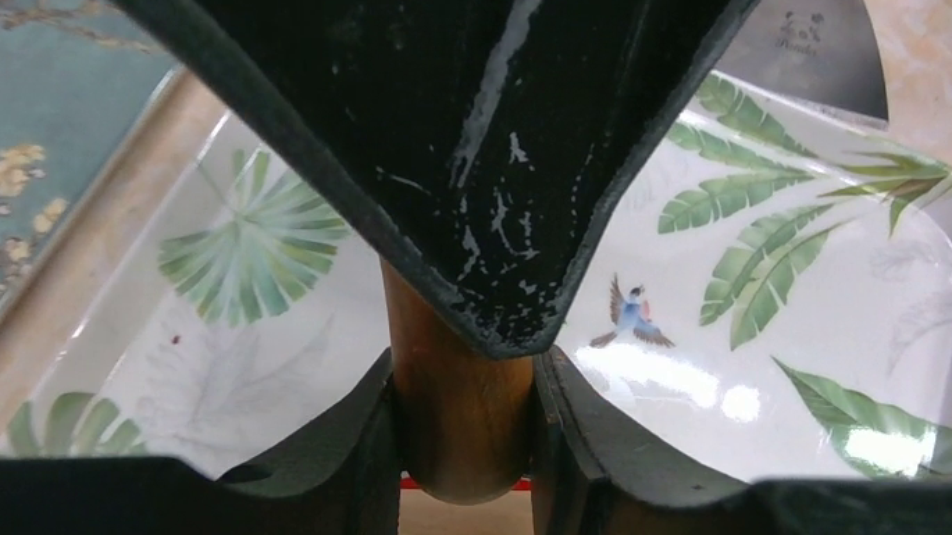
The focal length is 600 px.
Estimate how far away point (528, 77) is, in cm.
6.0
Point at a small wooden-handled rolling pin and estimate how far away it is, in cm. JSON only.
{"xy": [460, 392], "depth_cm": 10.4}
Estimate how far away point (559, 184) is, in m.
0.071
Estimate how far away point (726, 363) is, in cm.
22.2
